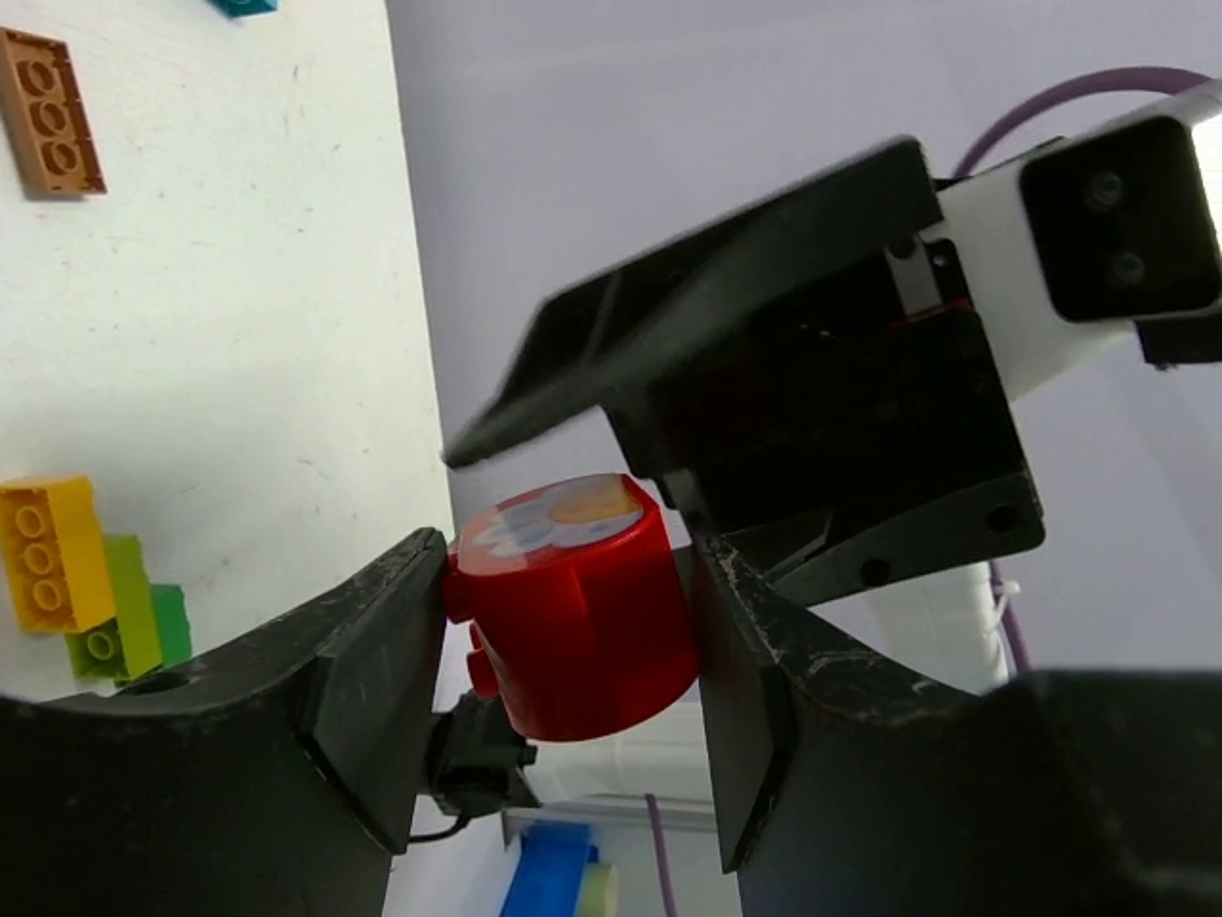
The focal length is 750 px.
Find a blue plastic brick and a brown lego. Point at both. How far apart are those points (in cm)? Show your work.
Blue plastic brick: pixel (558, 851), depth ≈ 94.2 cm
Brown lego: pixel (48, 128), depth ≈ 32.1 cm
Gap across the image ≈ 66.1 cm
Depth gap = 94.2 − 32.1 = 62.1 cm
Straight-line distance = √(gap across the image² + depth gap²) = √(66.1² + 62.1²) = 90.7 cm
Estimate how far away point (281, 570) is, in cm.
49.4
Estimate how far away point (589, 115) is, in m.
0.706
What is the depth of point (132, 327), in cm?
37.8
